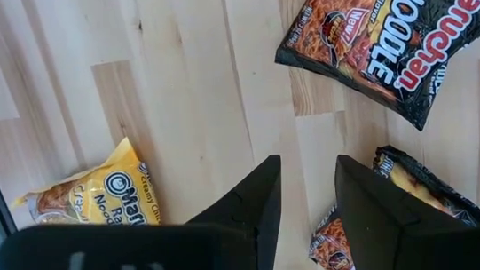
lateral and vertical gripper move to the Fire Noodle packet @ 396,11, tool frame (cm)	right: 6.2 / up: 5.6
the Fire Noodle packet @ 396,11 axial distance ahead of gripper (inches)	3.9
